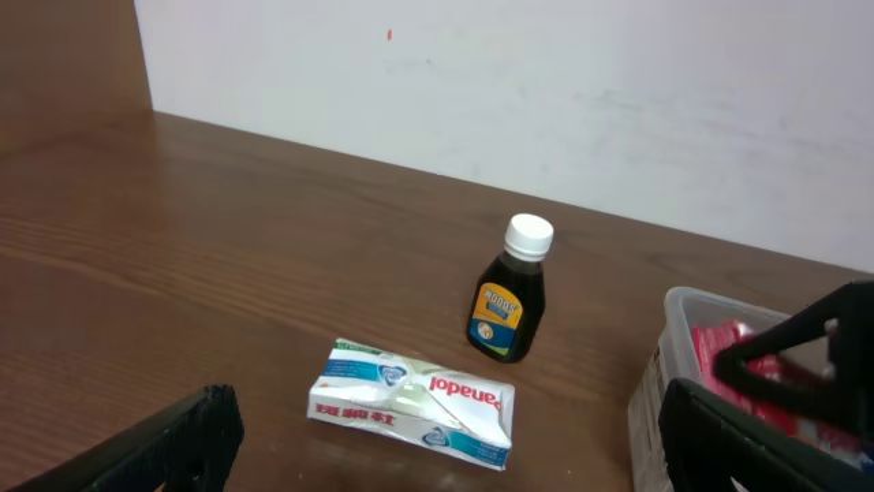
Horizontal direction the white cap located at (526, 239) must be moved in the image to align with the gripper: left.
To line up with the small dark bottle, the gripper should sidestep right.
